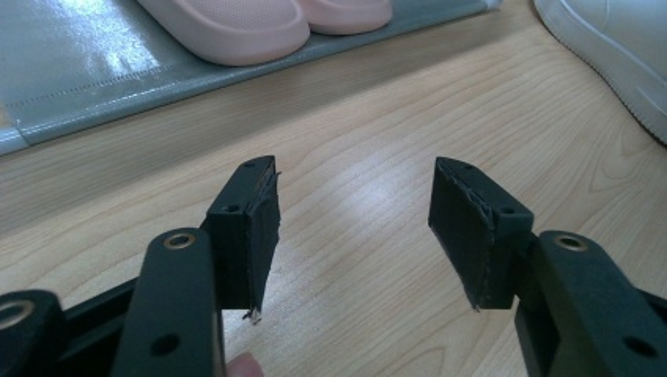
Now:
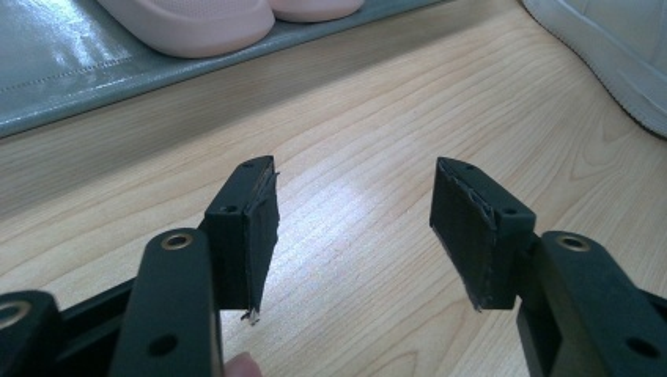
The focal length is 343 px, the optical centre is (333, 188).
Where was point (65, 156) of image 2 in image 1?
[120, 153]
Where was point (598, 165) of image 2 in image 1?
[617, 179]
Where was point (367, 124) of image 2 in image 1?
[395, 133]
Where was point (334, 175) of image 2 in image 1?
[365, 179]
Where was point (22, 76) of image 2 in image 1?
[83, 79]
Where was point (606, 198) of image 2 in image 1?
[624, 211]
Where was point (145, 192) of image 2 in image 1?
[193, 189]
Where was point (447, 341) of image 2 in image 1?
[473, 339]
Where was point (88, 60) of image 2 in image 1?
[140, 66]
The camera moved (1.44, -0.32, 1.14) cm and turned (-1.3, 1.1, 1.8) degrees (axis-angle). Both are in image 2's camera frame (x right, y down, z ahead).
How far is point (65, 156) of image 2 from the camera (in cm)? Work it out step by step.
In image 1: (120, 153)
Lens distortion: small
Corrected for the turn = (120, 153) rotated by (1.3, -1.1, -1.8) degrees = (109, 152)
Disparity in x = 109 - 65 = 44 px
Pixels from centre = 109 - 333 = -224 px
Depth = (focal length × move right - pixels from centre × move ahead) / disparity = (343 × 1.44 - (-224) × 1.14) / 44 = (493.92 - (-255.36)) / 44 = 749.28 / 44 = 17.0 cm
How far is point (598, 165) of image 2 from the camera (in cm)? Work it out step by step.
In image 1: (617, 179)
Lens distortion: small
Corrected for the turn = (617, 179) rotated by (1.3, -1.1, -1.8) degrees = (606, 163)
Disparity in x = 606 - 598 = 8 px, too small to triangulate
Estimated depth ≈ 25.8 cm
